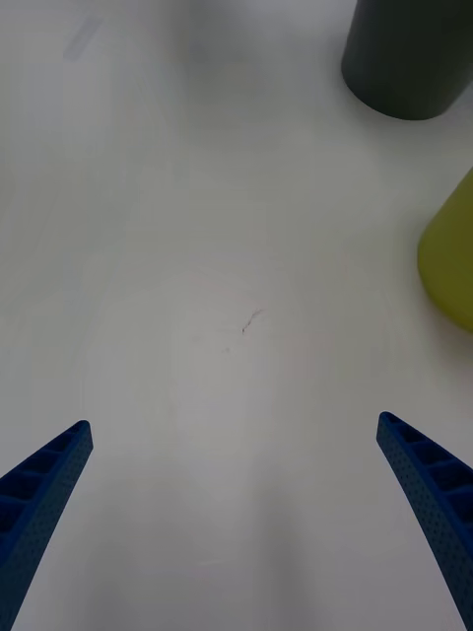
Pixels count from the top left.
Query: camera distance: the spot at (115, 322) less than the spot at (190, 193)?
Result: Yes.
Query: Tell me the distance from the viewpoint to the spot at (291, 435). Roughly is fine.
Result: The spot at (291, 435) sits 32 cm from the camera.
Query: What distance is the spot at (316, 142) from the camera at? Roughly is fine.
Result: The depth of the spot at (316, 142) is 45 cm.
